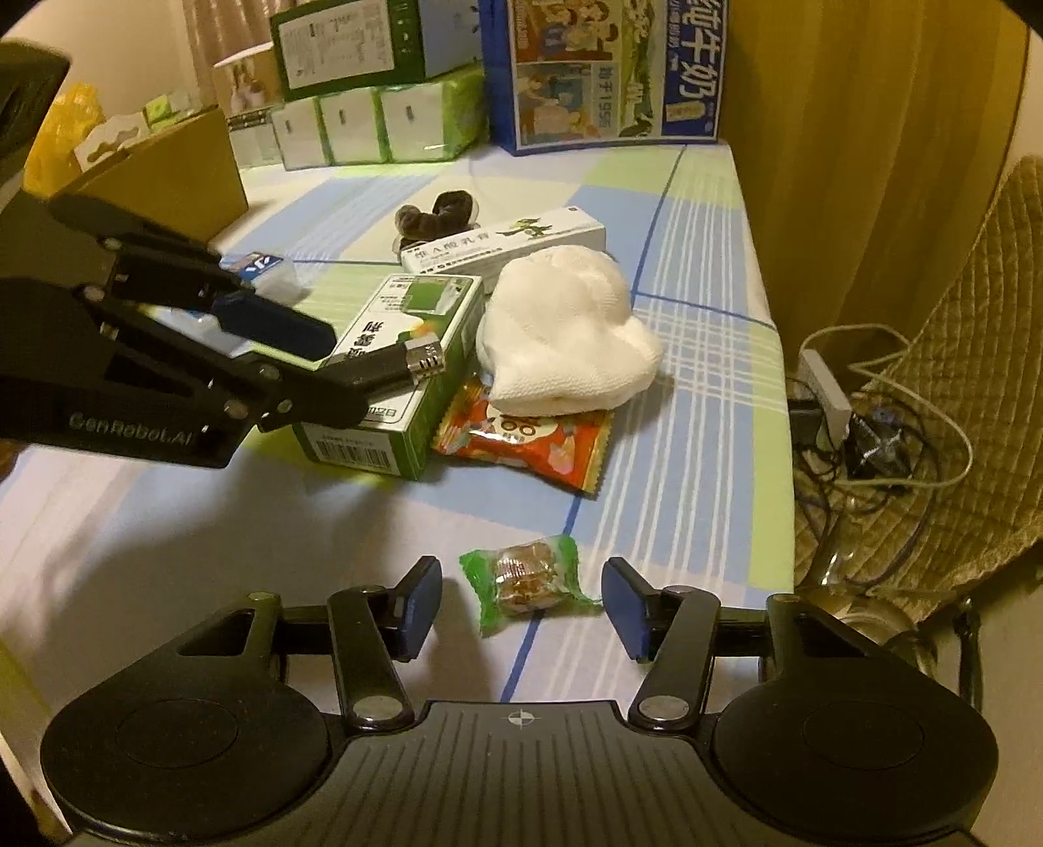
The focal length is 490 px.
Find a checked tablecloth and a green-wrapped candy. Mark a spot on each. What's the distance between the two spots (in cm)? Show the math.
Checked tablecloth: pixel (711, 417), depth ≈ 22.0 cm
Green-wrapped candy: pixel (525, 580), depth ≈ 15.7 cm
Offset across the image ≈ 10.7 cm
Depth offset = 22.0 - 15.7 = 6.3 cm
Distance = √(offset across the image² + depth offset²) = √(10.7² + 6.3²) = 12.4 cm
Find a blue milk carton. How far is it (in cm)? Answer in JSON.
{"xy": [607, 72], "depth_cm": 40.3}
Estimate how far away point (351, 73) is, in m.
0.395
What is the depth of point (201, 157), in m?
0.344
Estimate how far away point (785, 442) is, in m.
0.209
